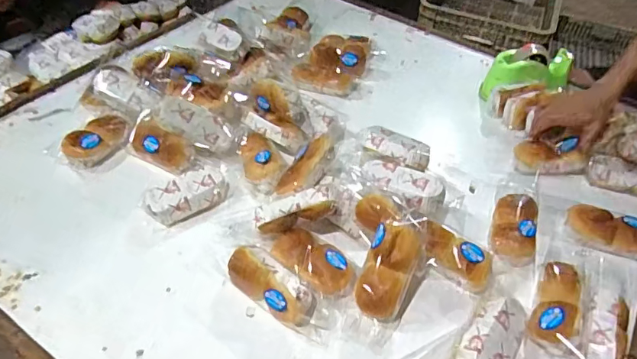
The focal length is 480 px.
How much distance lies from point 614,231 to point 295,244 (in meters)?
0.555

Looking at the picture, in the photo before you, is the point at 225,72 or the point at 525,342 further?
the point at 225,72

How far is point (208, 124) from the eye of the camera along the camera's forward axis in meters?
0.896

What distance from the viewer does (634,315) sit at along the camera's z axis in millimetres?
760

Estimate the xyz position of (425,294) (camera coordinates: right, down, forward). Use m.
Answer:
(0.168, 0.181, 0.752)

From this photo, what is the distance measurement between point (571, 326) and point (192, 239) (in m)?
0.596

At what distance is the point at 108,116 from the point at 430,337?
0.756m

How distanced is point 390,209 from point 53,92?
0.813 m

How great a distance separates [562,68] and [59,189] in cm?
114.7

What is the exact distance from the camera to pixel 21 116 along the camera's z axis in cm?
100.8

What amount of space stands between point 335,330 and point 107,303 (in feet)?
1.143

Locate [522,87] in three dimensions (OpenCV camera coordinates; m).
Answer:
(0.472, -0.214, 1.109)

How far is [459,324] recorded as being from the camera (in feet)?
2.300

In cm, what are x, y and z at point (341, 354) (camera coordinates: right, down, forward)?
(3.2, 24.8, 67.7)

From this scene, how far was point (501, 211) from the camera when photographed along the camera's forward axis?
84.1 cm

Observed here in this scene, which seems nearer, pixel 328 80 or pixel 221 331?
pixel 221 331

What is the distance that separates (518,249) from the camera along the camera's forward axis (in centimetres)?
78.2

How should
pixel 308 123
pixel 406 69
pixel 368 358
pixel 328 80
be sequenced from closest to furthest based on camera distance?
pixel 368 358
pixel 308 123
pixel 328 80
pixel 406 69

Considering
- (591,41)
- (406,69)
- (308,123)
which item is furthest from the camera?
(591,41)

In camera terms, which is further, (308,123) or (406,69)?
(406,69)

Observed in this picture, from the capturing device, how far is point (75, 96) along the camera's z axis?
1.045 meters

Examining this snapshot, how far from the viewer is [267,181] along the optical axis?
0.847 m

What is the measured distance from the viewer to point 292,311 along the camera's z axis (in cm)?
67.0
